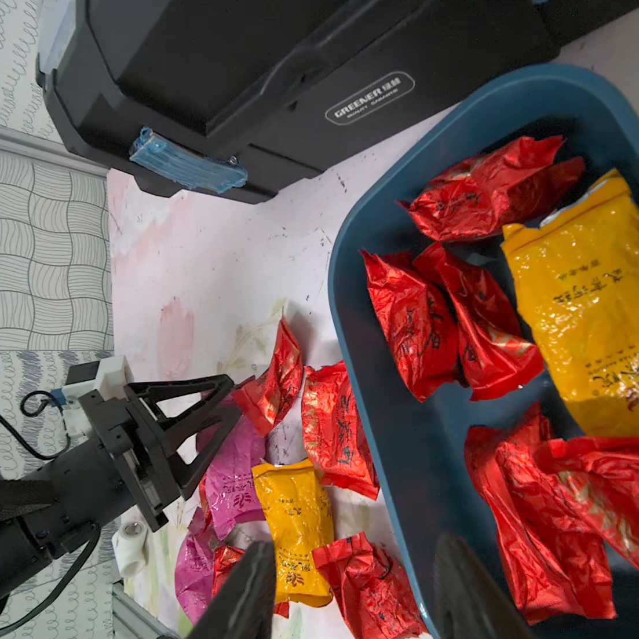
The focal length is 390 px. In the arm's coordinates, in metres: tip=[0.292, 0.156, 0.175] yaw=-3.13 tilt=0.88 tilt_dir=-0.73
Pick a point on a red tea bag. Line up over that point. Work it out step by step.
Red tea bag: pixel (501, 358)
Going straight down, the gripper lands at: (530, 465)
Offset right in the image ≈ -0.012 m
Offset up in the image ≈ 0.049 m
Image right, in the arm's axes = (cos(yaw), sin(yaw)) = (cos(-3.13), sin(-3.13)) = (-1.000, -0.012)
Image up, in the arm's axes = (-sin(yaw), cos(yaw)) = (0.012, -1.000)
Move = offset right × image right + offset up × image up = -0.012 × (-1.000, -0.012) + 0.049 × (0.012, -1.000) = (0.013, -0.049) m
Goal = tip + move = (0.292, 0.156) + (0.013, -0.049) = (0.305, 0.107) m
Length of the move = √(0.013² + (-0.049)²) = 0.051 m
Already lined up (within 0.02 m)? 0.051 ≥ 0.02, so no
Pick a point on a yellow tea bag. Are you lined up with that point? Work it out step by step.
Yellow tea bag: pixel (636, 361)
Going straight down, the gripper lands at: (530, 465)
Offset right in the image ≈ 0.045 m
Offset up in the image ≈ 0.047 m
Image right, in the arm's axes = (cos(yaw), sin(yaw)) = (cos(-3.13), sin(-3.13)) = (-1.000, -0.012)
Image up, in the arm's axes = (-sin(yaw), cos(yaw)) = (0.012, -1.000)
Move = offset right × image right + offset up × image up = 0.045 × (-1.000, -0.012) + 0.047 × (0.012, -1.000) = (-0.044, -0.048) m
Goal = tip + move = (0.292, 0.156) + (-0.044, -0.048) = (0.248, 0.108) m
Length of the move = √((-0.044)² + (-0.048)²) = 0.065 m
Lined up (within 0.02 m)? 0.065 ≥ 0.02, so no
